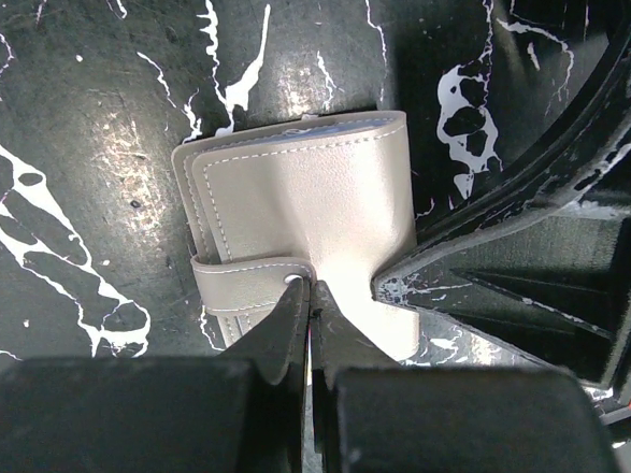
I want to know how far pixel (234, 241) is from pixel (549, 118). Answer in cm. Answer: Measured point to point, pixel (234, 241) and pixel (549, 118) are 13.7 cm apart.
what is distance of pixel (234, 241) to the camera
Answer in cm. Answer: Along the camera's viewing axis, pixel (234, 241) is 14.6 cm out.
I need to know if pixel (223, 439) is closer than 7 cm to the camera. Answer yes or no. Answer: Yes.
